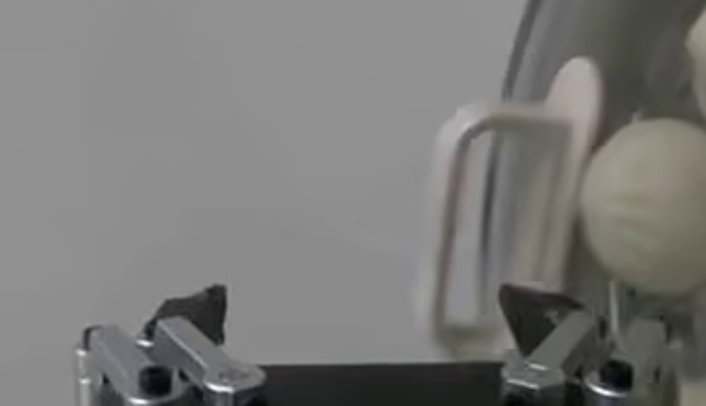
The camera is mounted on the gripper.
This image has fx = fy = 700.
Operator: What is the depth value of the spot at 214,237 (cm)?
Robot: 56.5 cm
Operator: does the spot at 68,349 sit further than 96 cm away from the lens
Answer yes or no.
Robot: No
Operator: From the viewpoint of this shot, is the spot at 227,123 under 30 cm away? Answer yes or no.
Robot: No
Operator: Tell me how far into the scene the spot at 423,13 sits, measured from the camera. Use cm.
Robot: 54.6 cm
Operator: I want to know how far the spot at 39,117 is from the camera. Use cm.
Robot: 53.4 cm
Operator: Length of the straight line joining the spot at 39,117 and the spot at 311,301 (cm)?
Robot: 26.3 cm
